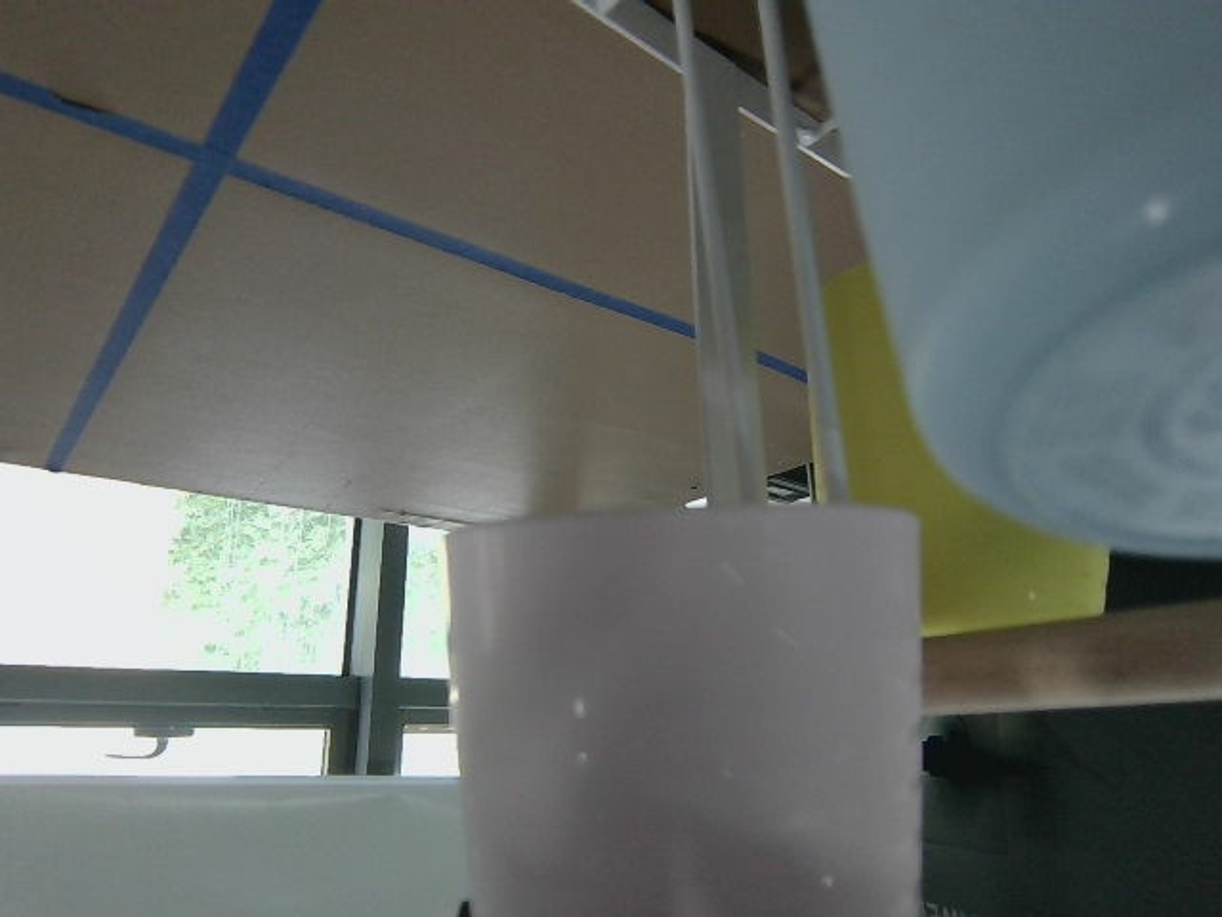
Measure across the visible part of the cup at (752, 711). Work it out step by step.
Real size ≈ 5.4 cm
Opposite edges: (457, 711), (919, 711)
Size in the image = 919 − 457 = 462 px
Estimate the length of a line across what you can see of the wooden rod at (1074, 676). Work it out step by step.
Real size ≈ 1.3 cm
Opposite edges: (1071, 624), (1076, 708)
Size in the image = √((1076 − 1071)² + (708 − 624)²) = 84 px
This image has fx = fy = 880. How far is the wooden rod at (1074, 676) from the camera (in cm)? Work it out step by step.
Depth = focal length × real size ÷ size in the image = 880 × 1.3 ÷ 84 = 13.6 cm
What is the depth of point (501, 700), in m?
0.098
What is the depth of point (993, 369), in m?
0.065
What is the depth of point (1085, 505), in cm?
7.7
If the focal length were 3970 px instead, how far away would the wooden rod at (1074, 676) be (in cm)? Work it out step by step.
Depth = focal length × real size ÷ size in the image = 3970 × 1.3 ÷ 84 = 61.4 cm
